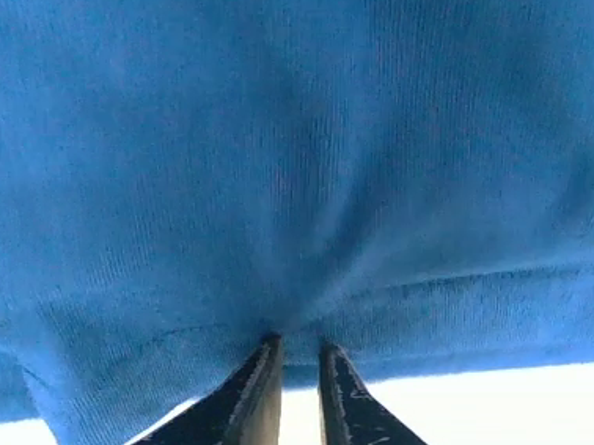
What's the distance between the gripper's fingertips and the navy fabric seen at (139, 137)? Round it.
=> 3 inches
